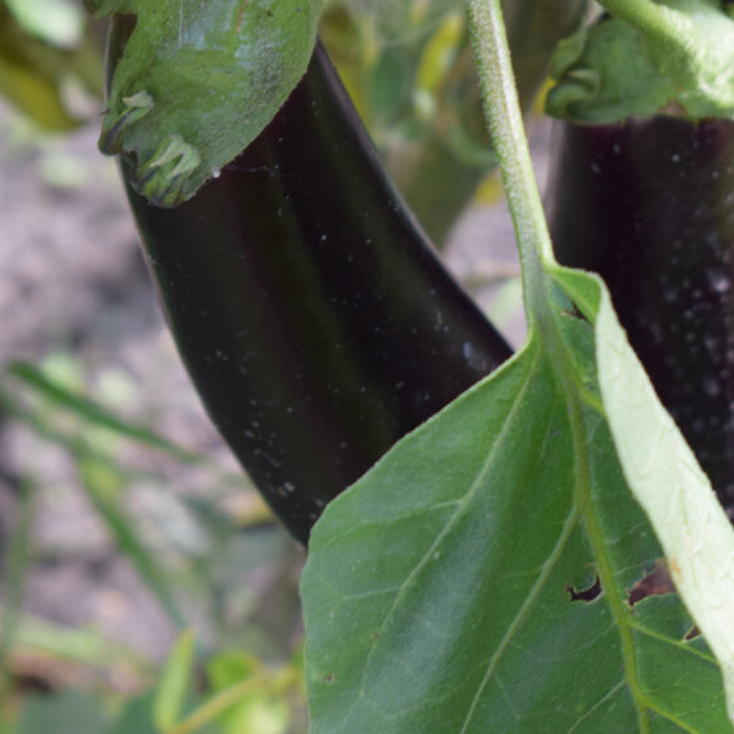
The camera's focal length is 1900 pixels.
Prompt: Estimate the camera's range to the dark purple eggplant near column 310, row 301. No need to be exact.
Response: In camera coordinates, the dark purple eggplant near column 310, row 301 has a depth of 49 centimetres.

Prompt: Calculate the distance from the eggplant stem near column 490, row 71 to the dark purple eggplant near column 310, row 301. No need to be exact.
Response: The eggplant stem near column 490, row 71 and the dark purple eggplant near column 310, row 301 sit about 9 centimetres from each other.

Prompt: Find the distance between point column 369, row 586 and point column 724, row 423. No need to be exact.
Response: From point column 369, row 586 to point column 724, row 423 it is 19 centimetres.

